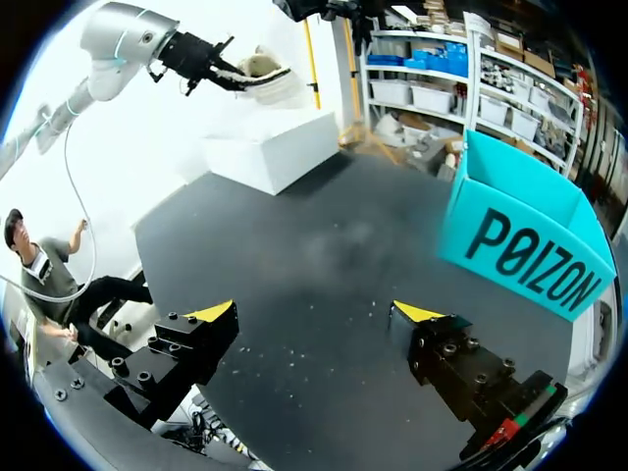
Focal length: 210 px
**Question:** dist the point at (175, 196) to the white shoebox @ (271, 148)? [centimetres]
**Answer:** 44.6 cm.

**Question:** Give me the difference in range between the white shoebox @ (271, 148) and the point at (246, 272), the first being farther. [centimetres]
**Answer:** 8.7 cm.

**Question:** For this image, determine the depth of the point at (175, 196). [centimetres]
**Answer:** 61.6 cm.

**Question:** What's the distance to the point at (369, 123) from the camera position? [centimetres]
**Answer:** 217.5 cm.

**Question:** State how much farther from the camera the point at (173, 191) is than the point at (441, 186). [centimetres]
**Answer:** 84.7 cm.

